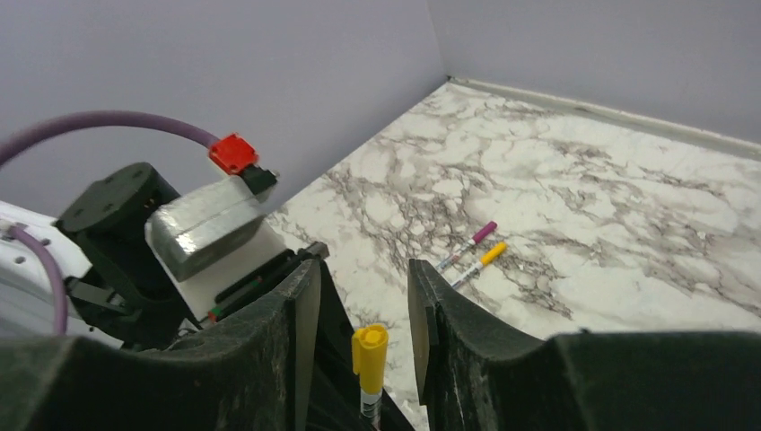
Query: Switching sharp focus from the purple cap near column 487, row 229 to the yellow cap near column 371, row 337, should the focus distance move farther or nearer?
Result: Nearer.
Query: For a time-of-flight sensor at the lens, would the purple cap near column 487, row 229 or the yellow cap near column 371, row 337 return its echo later? Answer the yellow cap near column 371, row 337 or the purple cap near column 487, row 229.
Result: The purple cap.
Query: Keeping the yellow cap near column 371, row 337 visible while masking the purple cap near column 487, row 229, from which side of the image should a card slide in: right or left?
Result: Right.
Query: If the yellow cap near column 371, row 337 slides right in the image, does the sideways gap between it and the purple cap near column 487, row 229 get smaller?
Result: Yes.
